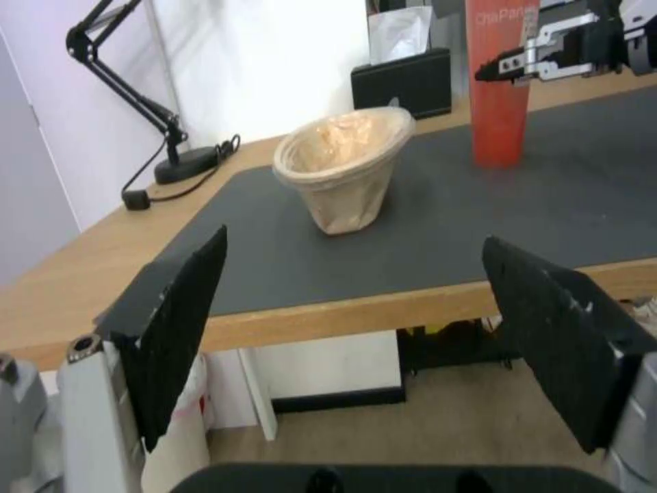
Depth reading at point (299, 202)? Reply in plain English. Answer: Approximately 44.7 cm.
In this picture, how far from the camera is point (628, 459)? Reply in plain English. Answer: It's 6.8 cm away.
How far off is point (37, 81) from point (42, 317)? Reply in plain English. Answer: Roughly 83.3 cm in a straight line.
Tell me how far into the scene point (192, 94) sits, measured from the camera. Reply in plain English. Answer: About 88.5 cm.
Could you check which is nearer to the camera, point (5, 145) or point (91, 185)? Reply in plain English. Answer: Point (5, 145) is the nearer one.
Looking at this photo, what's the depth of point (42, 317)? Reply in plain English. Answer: Depth: 35.4 cm.
